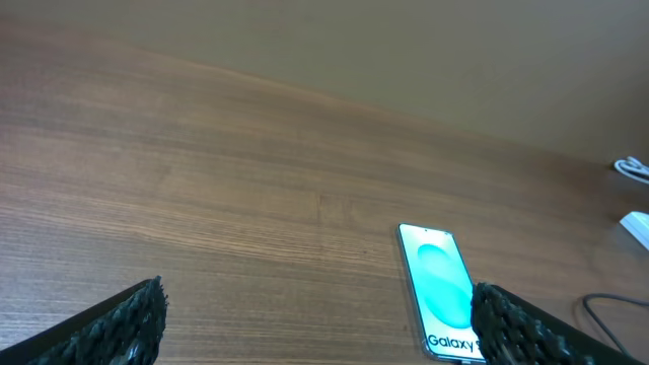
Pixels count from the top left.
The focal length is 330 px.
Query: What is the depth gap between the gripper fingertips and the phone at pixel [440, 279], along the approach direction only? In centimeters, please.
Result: 18.0 centimeters
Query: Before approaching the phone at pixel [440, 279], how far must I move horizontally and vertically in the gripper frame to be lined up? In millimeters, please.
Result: 115 millimeters right and 156 millimeters down
